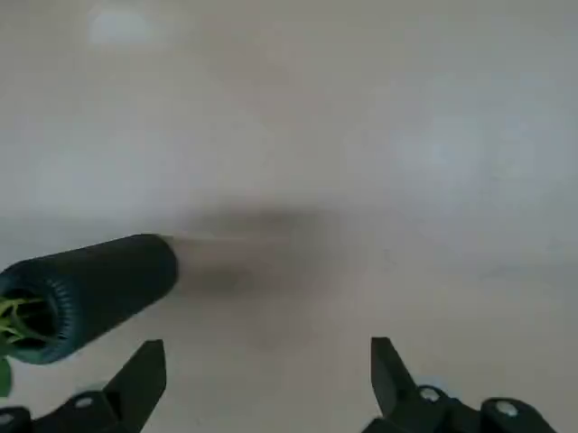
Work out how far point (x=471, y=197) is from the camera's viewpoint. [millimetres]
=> 418 mm.
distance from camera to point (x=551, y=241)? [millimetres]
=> 409 mm.
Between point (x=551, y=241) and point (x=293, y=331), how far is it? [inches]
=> 13.1 in.
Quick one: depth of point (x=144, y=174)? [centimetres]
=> 47.6 cm.
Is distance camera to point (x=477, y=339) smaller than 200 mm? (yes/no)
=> No.
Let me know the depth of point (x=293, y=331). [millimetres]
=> 464 mm.
